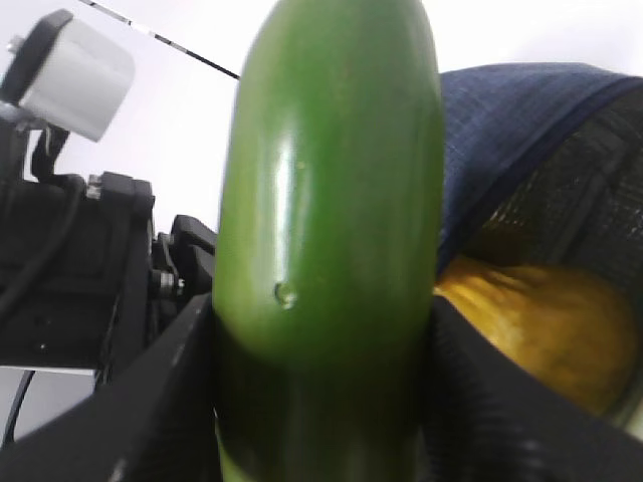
[request] Let me know the depth of the cucumber near (332, 231).
[reply] 8.5 centimetres
[request] I'd like the distance from the camera to the point at (628, 168).
[reply] 24.7 centimetres
[request] Tell me the distance from the viewpoint to the point at (572, 97).
[reply] 14.4 centimetres
[request] For the point at (562, 438) and the point at (619, 324), whose distance to the camera is larger?
[reply] the point at (619, 324)
[request] Of the point at (314, 33) and the point at (628, 358), which is a longer way from the camera?
[reply] the point at (628, 358)
